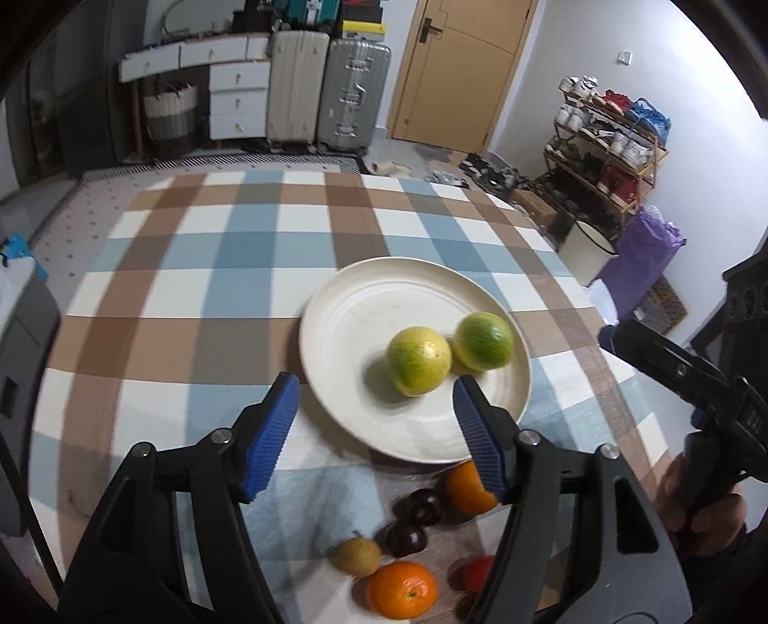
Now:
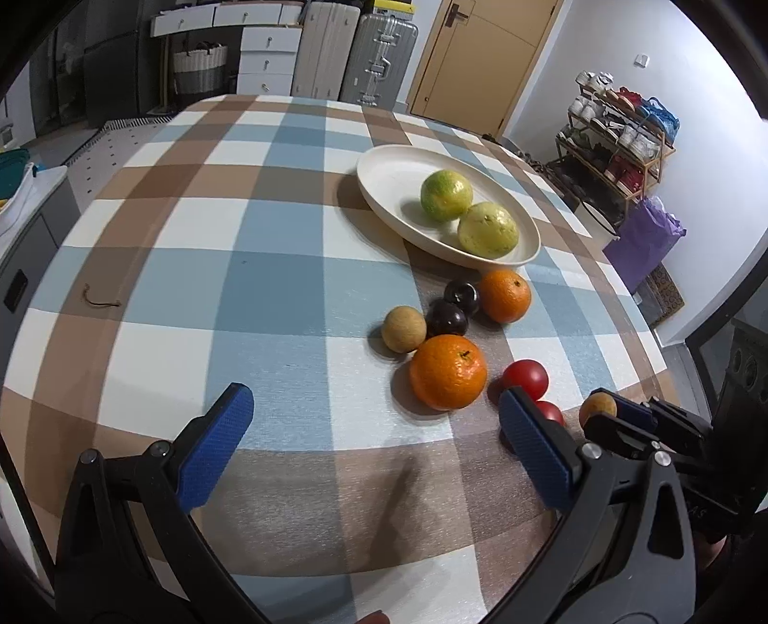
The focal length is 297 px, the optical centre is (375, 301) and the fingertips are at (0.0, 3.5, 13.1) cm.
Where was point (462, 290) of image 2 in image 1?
[423, 506]
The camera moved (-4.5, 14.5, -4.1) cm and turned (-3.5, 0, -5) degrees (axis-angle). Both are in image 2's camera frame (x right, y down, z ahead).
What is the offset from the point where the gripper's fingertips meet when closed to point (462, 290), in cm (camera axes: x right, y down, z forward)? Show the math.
In image 1: (423, 506)
Lens distortion: too large to triangulate
Estimated depth ≈ 22.3 cm
Right of the camera ≈ 6.7 cm
Down from the camera ≈ -0.8 cm
From the fingertips = (right, down, depth) − fingertips = (6.7, -0.8, 22.3) − (0.0, 3.5, 13.1) = (6.7, -4.3, 9.2) cm
Is that point where the fingertips would close? no
